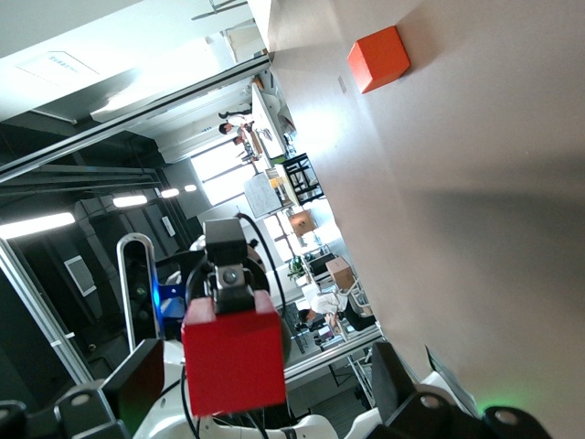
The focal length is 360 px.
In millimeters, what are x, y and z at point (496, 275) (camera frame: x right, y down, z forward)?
(236, 64, 411)

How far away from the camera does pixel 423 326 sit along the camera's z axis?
2.629ft

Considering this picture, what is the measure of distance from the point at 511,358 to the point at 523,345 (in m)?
0.054

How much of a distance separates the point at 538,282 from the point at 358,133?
0.423 m

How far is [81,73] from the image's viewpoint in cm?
257.7

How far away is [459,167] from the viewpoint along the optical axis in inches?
15.56

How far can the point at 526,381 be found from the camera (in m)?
0.447

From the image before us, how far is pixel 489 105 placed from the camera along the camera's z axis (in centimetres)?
30.9

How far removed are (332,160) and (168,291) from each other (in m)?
0.693

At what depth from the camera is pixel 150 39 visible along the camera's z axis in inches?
97.15

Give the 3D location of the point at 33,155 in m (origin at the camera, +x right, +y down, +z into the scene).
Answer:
(-0.872, -0.217, 1.168)

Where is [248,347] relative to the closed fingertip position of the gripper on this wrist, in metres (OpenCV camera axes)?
(-0.021, 0.026, 0.077)

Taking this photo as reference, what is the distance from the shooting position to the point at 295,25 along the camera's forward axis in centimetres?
78.8

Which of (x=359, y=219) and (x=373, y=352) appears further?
(x=359, y=219)

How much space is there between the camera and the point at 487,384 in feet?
1.879

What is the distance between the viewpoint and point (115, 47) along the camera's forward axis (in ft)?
7.867

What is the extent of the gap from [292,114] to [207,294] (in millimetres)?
1066

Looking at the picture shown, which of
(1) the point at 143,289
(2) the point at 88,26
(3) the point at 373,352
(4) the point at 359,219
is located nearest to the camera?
(3) the point at 373,352

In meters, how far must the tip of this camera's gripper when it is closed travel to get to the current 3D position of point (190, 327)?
0.093

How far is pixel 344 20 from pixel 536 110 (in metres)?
0.360

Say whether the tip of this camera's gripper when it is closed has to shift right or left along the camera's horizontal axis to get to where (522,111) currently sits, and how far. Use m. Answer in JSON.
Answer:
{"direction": "right", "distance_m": 0.190}

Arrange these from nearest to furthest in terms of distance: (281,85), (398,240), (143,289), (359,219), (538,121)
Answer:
(538,121) < (143,289) < (398,240) < (359,219) < (281,85)

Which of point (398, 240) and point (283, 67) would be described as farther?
point (283, 67)

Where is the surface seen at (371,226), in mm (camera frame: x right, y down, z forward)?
(189, 13, 875)

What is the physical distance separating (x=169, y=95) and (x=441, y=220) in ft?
3.493

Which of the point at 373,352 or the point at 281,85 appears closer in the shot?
the point at 373,352

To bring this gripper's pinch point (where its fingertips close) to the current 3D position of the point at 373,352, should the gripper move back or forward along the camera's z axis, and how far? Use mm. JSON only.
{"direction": "back", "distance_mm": 23}
